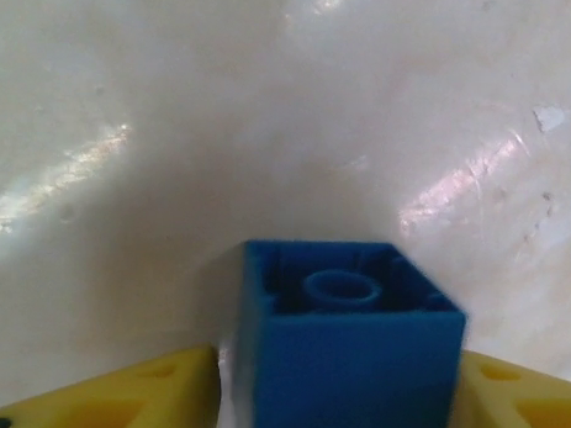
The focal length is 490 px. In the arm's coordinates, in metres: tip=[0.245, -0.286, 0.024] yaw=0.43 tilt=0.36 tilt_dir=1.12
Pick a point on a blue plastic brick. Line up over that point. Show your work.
Blue plastic brick: at (348, 350)
Where the gripper would land: (329, 372)
Offset right in the picture ≈ -0.002 m
Offset up in the picture ≈ 0.015 m
Picture right, in the arm's axes = (cos(yaw), sin(yaw)) = (cos(0.43), sin(0.43)) = (0.909, 0.417)
Picture up, in the arm's axes = (-sin(yaw), cos(yaw)) = (-0.417, 0.909)
Move = offset right × picture right + offset up × picture up = -0.002 × (0.909, 0.417) + 0.015 × (-0.417, 0.909) = (-0.008, 0.013) m
Goal = tip + move = (0.245, -0.286) + (-0.008, 0.013) = (0.237, -0.273) m
Length of the move = √((-0.008)² + 0.013²) = 0.015 m
Lined up before moving (within 0.02 m)? 0.015 < 0.02, so yes
